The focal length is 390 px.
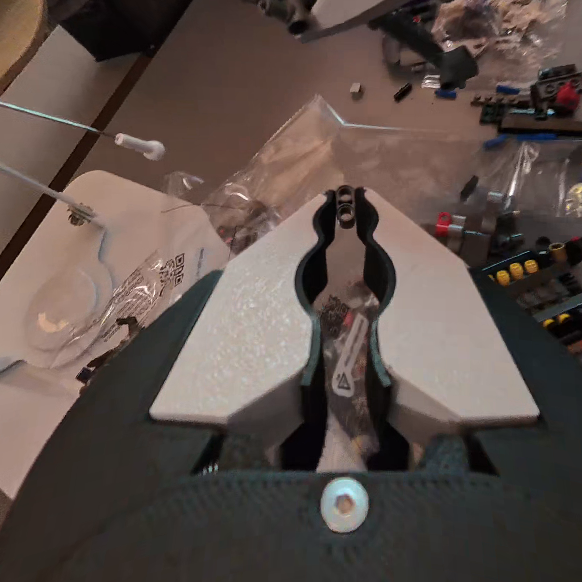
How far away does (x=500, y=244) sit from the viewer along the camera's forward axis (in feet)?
0.72

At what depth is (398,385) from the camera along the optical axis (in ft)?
0.23

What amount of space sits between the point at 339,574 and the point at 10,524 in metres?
0.04

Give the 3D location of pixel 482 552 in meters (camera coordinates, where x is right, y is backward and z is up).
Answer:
(0.023, -0.047, -0.030)

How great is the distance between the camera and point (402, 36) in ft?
0.44

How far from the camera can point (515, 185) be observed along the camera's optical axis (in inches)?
8.93

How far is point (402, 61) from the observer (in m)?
0.27

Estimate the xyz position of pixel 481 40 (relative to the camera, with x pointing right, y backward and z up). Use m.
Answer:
(0.146, -0.252, 0.191)

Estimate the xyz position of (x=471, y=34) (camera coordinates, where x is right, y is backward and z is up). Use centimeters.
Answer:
(14.2, -25.8, 20.1)

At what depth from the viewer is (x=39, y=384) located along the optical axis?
0.33m

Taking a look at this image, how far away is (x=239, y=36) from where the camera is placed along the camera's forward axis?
1.184 ft

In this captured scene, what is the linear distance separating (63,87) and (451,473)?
20.64 inches

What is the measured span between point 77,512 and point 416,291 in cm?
6.8

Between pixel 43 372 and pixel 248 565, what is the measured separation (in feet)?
1.07

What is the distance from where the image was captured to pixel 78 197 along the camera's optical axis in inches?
14.57

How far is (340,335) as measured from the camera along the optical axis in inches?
8.13
